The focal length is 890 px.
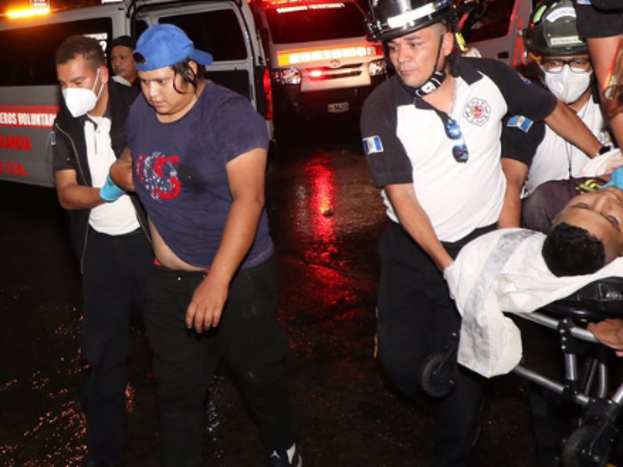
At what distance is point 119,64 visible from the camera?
6937 millimetres

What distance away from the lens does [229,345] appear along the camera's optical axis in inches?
149

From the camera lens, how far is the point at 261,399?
396 cm

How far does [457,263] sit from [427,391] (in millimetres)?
727

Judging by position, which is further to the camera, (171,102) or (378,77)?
(378,77)

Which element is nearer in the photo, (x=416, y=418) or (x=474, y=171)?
(x=474, y=171)

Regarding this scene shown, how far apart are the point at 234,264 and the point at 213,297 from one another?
15 cm

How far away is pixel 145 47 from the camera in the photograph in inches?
132

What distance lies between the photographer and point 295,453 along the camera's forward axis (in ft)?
13.9

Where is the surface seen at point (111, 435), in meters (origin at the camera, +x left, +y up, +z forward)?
(0.95, -0.95, 4.20)

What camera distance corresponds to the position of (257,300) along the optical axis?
12.2ft

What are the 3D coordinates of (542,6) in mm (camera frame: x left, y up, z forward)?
(-1188, 1207, 4908)

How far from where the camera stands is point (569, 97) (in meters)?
5.09

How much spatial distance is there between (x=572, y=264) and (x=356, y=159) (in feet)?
30.7

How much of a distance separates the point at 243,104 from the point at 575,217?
4.63 ft

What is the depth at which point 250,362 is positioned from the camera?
382 cm

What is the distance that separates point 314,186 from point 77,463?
20.5 feet

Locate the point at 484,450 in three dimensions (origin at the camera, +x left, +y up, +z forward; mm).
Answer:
(-795, -1030, 4637)

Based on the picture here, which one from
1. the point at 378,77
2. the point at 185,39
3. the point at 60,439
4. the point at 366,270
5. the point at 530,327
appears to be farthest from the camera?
the point at 378,77

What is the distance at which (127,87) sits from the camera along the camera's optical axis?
14.3ft

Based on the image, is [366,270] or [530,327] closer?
[530,327]

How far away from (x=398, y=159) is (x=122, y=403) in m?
1.77

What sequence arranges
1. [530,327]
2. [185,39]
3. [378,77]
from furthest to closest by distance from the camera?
[378,77] → [530,327] → [185,39]
